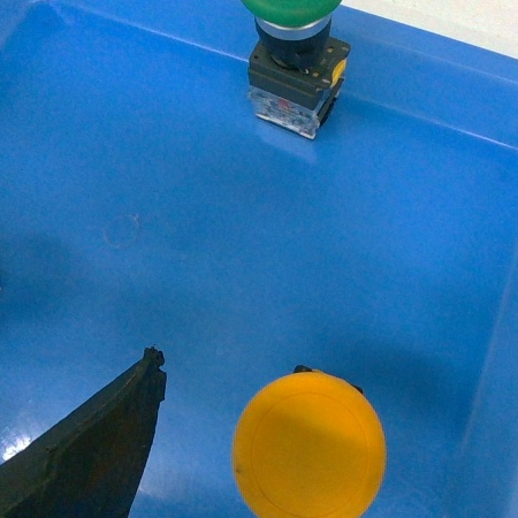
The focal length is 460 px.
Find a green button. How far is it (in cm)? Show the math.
Position in the image: (283, 4)
Endpoints: (245, 4), (337, 4)
Size in pixels = 337 − 245 = 92 px
Physical size ≈ 3.1 cm
Depth = focal length × physical size / size in pixels = 460 × 3.1 / 92 = 15.5 cm
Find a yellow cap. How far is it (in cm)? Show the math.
Position in the image: (309, 439)
Endpoints: (234, 452), (385, 452)
Size in pixels = 385 − 234 = 151 px
Physical size ≈ 3.6 cm
Depth = focal length × physical size / size in pixels = 460 × 3.6 / 151 = 11.0 cm
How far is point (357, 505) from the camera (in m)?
0.107
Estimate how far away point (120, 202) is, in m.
0.212
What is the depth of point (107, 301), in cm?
19.8
